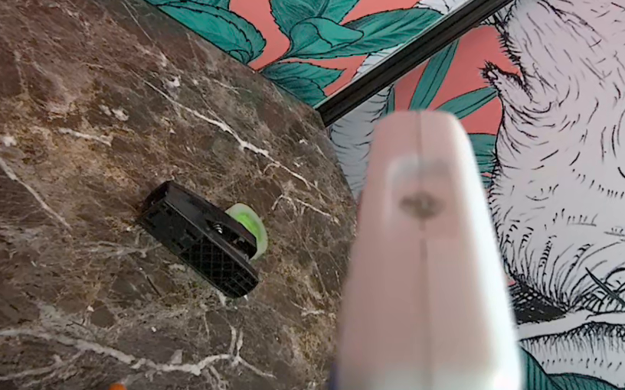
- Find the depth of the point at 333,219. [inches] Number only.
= 29
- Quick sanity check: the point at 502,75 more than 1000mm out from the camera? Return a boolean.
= False
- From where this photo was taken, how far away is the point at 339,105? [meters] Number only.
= 0.96
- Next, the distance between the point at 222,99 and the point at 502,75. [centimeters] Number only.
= 48
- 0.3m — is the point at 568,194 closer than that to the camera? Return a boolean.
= False
